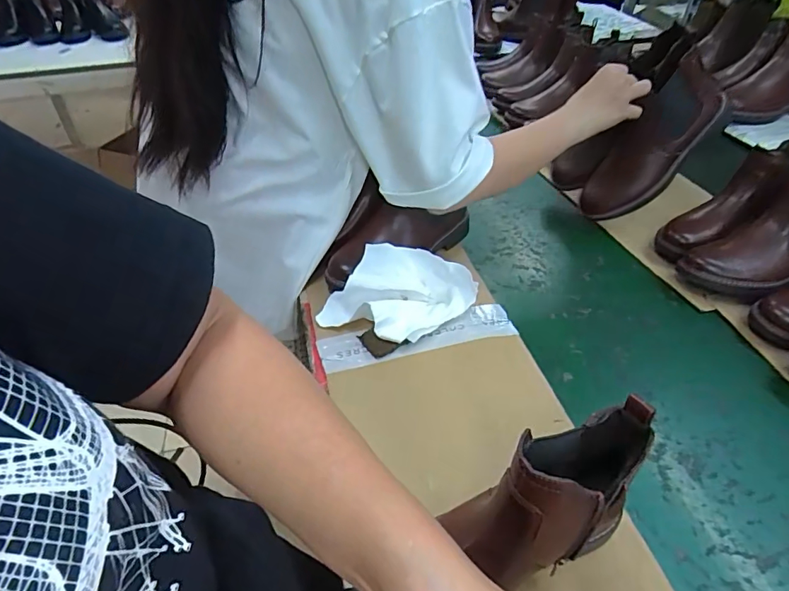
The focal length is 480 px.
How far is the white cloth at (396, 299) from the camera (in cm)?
64.1
